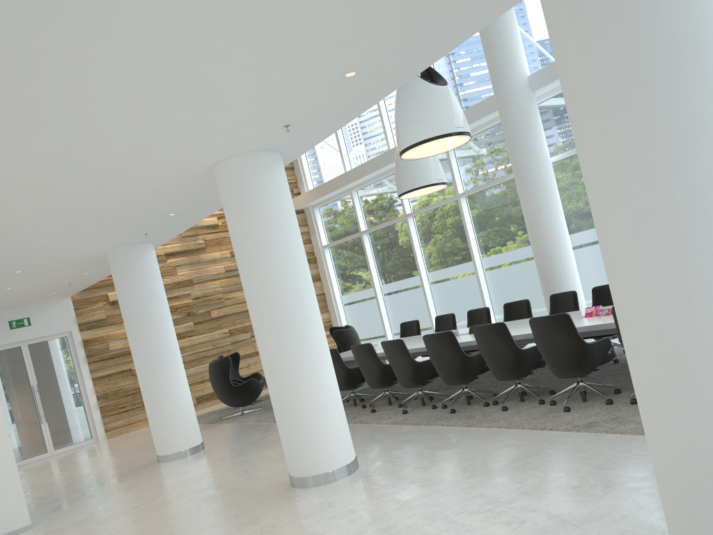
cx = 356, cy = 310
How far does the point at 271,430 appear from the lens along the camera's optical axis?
9.13 metres

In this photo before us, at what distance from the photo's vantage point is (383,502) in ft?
15.6

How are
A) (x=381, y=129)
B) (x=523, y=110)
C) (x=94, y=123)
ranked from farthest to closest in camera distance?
1. (x=381, y=129)
2. (x=523, y=110)
3. (x=94, y=123)

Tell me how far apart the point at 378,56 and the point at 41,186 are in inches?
118

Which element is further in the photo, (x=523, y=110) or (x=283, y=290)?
(x=523, y=110)

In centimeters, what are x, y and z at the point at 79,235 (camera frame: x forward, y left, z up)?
(734, 330, 88)

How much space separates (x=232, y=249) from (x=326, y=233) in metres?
2.61

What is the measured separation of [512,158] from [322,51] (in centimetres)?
752

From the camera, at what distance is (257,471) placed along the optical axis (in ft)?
22.3

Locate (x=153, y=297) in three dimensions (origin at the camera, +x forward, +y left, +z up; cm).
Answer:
(873, 287, 19)

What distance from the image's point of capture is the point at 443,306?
45.4 ft

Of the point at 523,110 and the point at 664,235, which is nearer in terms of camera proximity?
the point at 664,235

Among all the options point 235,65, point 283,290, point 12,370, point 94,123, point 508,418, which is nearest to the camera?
point 235,65

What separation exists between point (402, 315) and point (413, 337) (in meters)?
4.50

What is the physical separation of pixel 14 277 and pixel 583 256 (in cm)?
928

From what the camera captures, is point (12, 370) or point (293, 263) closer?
point (293, 263)

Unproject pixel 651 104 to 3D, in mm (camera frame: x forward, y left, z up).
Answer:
(2424, -1157, 809)

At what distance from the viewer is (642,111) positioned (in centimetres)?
244

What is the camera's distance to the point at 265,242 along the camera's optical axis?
18.3ft

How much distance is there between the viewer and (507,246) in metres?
12.2

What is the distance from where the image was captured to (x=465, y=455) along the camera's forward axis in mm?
5454

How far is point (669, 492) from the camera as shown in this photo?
270 cm

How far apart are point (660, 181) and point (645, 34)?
0.57 meters
